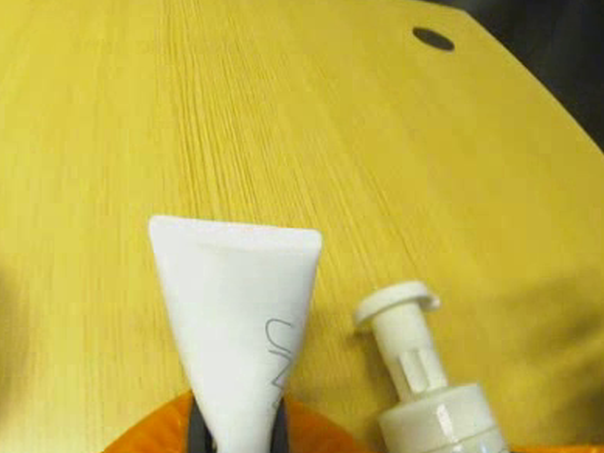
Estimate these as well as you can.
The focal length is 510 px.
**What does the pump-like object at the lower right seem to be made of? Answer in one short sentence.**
It seems to be made of plastic.

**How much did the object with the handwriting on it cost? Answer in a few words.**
Can't tell from the photo.

**Depth reading at the wooden table at [190, 81] in centimetres? Just the number.**
33

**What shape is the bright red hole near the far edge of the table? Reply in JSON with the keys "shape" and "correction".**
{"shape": "oval", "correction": "The hole is dark, not bright red."}

**What's the depth to the spot at [435, 408] in centimetres? Just the number.**
16

**Please report the distance between the lens and point [589, 244]. Answer in centimetres. Just the number.**
33

